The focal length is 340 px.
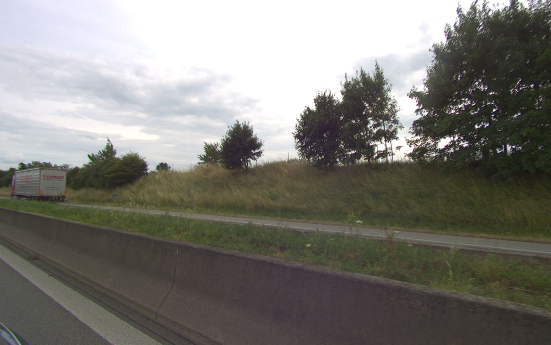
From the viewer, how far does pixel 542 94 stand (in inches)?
634

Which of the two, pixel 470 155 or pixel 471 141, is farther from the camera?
pixel 471 141

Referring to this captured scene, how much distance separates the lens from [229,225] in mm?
16333

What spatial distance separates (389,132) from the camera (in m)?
23.5

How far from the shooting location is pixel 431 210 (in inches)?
727

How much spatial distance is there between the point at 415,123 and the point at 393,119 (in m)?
2.58

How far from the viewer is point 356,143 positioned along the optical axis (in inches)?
943

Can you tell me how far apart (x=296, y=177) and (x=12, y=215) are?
22142mm

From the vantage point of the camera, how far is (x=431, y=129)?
20.5 metres

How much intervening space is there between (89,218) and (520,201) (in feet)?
61.2

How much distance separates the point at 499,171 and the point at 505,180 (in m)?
1.22

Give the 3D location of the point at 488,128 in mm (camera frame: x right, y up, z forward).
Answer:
(12022, 2394, 18658)

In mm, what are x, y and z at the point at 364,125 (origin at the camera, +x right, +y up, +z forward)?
(6566, 3387, 24717)

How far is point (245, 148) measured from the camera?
35.3 metres

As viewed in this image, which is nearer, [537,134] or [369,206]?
[537,134]

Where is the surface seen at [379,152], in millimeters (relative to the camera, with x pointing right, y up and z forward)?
(7929, 1454, 25410)

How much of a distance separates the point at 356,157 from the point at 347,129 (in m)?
2.40

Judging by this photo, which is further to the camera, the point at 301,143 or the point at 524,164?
the point at 301,143

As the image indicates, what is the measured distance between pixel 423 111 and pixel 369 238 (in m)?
14.2

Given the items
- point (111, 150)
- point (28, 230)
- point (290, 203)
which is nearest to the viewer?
point (28, 230)

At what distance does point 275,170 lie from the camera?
1339 inches

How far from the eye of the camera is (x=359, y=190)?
23843mm

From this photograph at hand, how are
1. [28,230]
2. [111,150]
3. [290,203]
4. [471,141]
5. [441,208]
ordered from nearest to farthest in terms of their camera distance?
[28,230], [441,208], [471,141], [290,203], [111,150]
